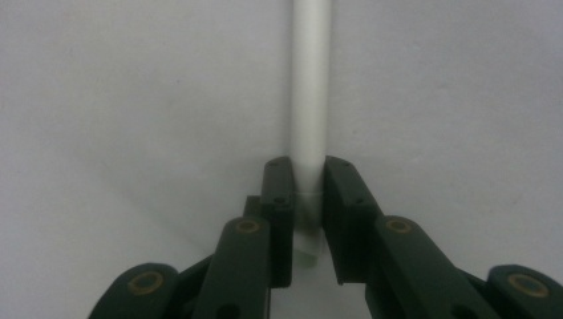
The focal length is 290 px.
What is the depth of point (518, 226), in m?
0.110
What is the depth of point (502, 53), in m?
0.102
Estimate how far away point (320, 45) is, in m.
0.083
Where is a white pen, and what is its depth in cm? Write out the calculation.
Pixel: (310, 87)
Edge pixels: (291, 133), (325, 134)
Span in the image = √((325 − 291)² + (134 − 133)²) = 34 px
Real span ≈ 1.0 cm
Depth = focal length × real span / span in the image = 290 × 1.0 / 34 = 8.5 cm
